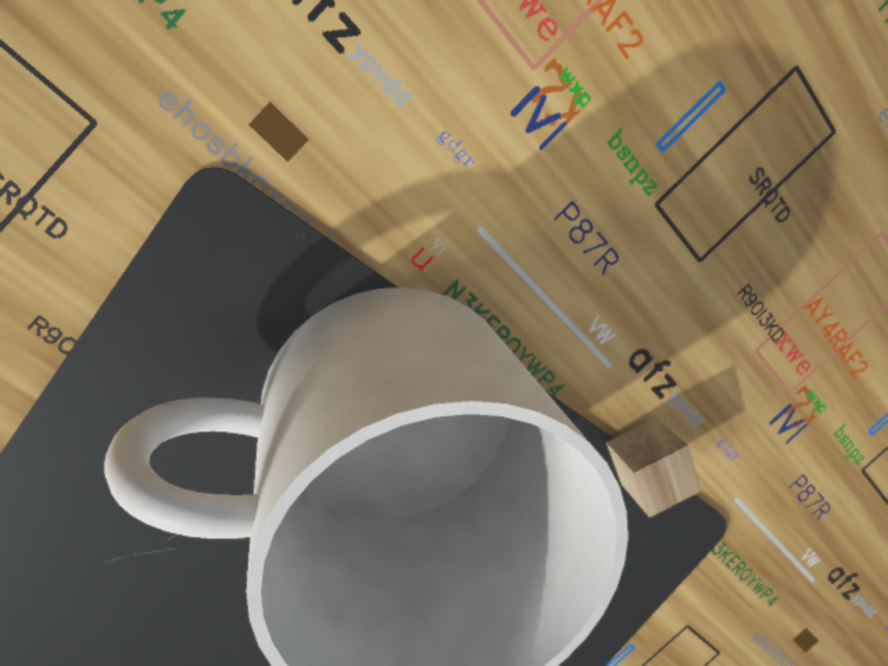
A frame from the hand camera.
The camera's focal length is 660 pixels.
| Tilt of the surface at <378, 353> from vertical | 0 deg |
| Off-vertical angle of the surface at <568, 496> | 0 deg |
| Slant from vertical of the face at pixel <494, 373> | 0 deg |
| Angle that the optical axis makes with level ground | 66 deg |
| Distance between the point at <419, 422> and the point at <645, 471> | 3.3 in |
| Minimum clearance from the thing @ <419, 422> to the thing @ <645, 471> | 1.6 in |
